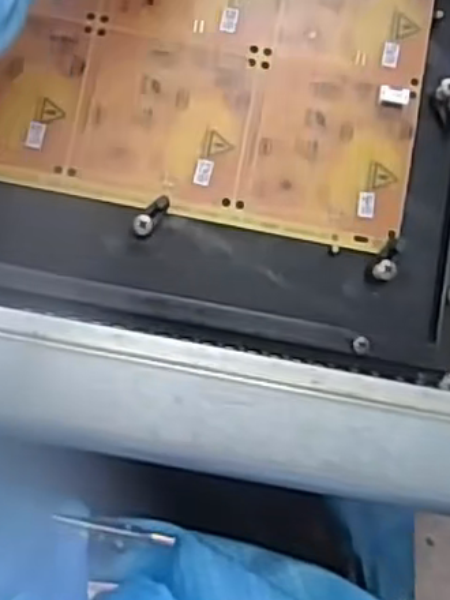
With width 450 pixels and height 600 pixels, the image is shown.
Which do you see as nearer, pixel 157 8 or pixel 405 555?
pixel 157 8

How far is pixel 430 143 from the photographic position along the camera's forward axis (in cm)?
35.7

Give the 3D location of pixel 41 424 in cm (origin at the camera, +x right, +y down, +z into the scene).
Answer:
(-7.2, 4.8, 33.7)

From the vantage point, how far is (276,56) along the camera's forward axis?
349 mm

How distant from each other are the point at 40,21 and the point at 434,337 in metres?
0.210

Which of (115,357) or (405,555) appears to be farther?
(405,555)

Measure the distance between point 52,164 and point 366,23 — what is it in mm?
148

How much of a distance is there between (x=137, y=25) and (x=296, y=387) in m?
0.163

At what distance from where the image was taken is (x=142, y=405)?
1.102 feet

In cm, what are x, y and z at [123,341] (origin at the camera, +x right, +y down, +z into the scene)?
(-4.0, 1.5, 33.6)

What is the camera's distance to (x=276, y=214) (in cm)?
35.1

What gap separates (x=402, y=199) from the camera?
356 mm

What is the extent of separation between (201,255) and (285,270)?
3.6 cm

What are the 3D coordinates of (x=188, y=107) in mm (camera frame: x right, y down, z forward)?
(-15, -81, 345)

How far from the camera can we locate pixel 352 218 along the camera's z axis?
35.4cm

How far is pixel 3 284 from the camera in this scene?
1.129ft

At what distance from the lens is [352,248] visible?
1.163ft

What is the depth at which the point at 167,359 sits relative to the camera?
0.337 metres

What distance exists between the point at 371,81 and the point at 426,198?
0.055 metres

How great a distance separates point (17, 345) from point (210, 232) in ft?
0.296
